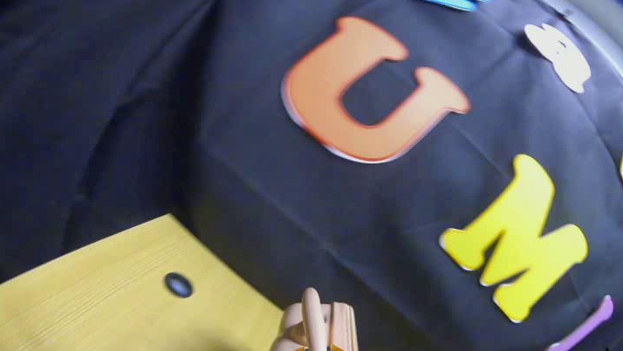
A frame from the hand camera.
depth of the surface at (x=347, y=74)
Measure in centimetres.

It's roughly 45.7 cm from the lens.

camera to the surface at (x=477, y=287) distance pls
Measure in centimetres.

It's about 43.8 cm away.

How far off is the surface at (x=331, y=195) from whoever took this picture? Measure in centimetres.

It's about 46.9 cm away.

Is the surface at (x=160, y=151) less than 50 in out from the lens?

Yes

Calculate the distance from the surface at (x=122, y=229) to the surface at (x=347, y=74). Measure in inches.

~24.4 in

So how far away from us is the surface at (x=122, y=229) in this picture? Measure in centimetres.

54.9 cm, roughly.

